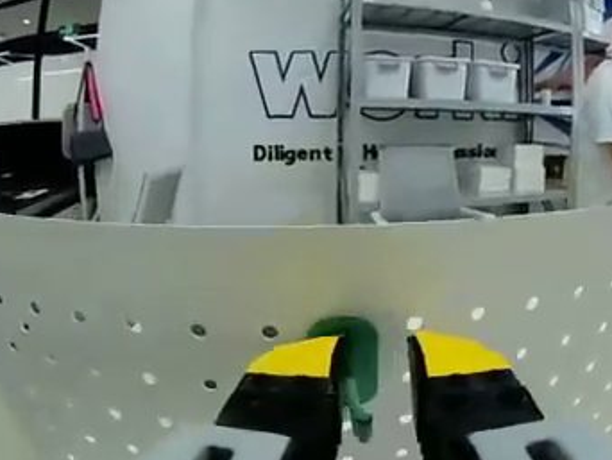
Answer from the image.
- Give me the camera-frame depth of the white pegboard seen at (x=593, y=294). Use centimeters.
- 13.5 cm
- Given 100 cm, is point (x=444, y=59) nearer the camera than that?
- no
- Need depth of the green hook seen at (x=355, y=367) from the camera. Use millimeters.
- 133 mm
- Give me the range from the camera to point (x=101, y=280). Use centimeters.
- 12.5 cm
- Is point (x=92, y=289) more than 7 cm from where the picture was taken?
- yes
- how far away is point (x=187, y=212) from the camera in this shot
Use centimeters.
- 244.4 cm
